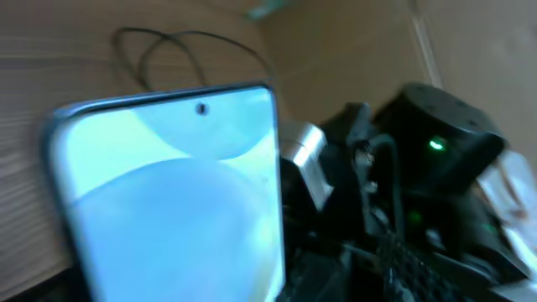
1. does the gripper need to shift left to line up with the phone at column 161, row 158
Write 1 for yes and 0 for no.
1
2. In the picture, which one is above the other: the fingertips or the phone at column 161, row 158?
the phone at column 161, row 158
